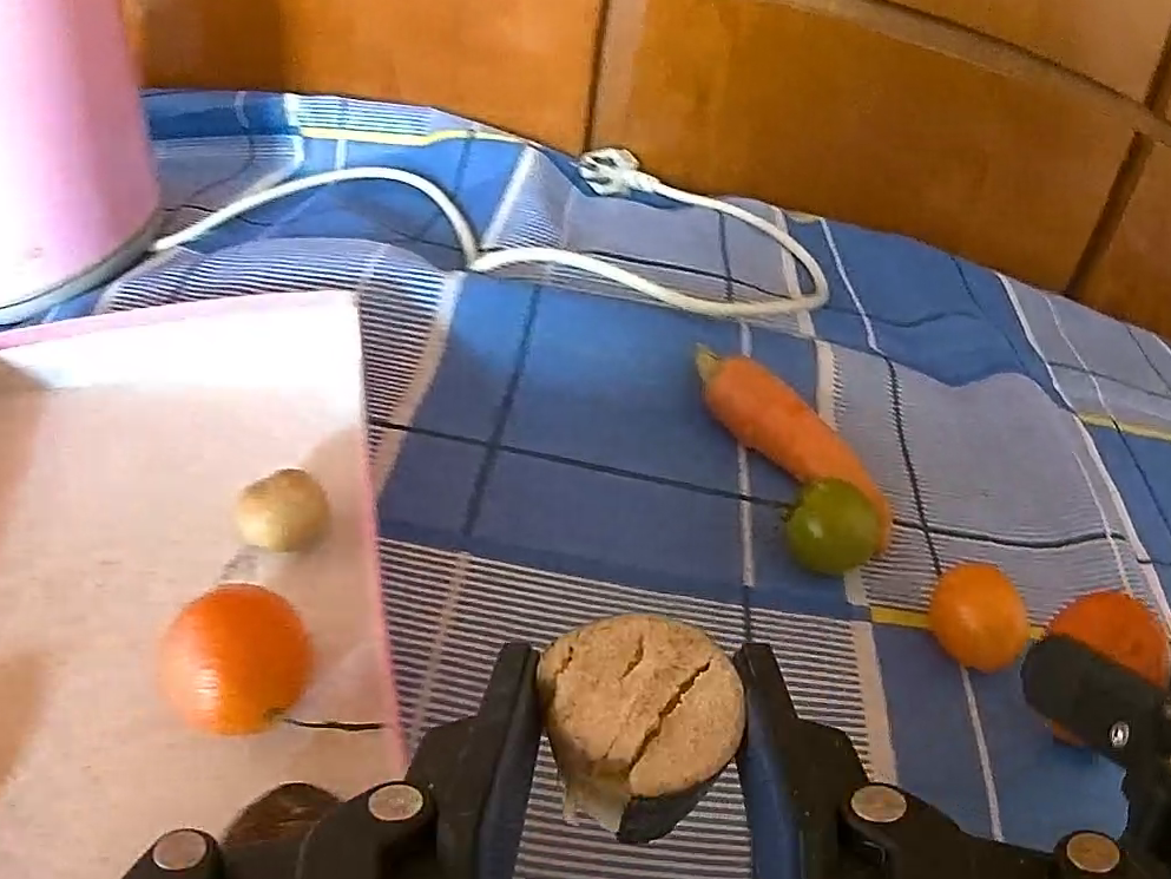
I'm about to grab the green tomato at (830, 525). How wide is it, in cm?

3.4 cm

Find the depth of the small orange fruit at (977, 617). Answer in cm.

21.8 cm

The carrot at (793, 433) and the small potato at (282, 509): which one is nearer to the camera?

The small potato

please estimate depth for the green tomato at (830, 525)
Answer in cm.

23.8 cm

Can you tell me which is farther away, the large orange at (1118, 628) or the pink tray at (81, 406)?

The pink tray

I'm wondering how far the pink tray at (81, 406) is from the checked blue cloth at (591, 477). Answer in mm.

214 mm

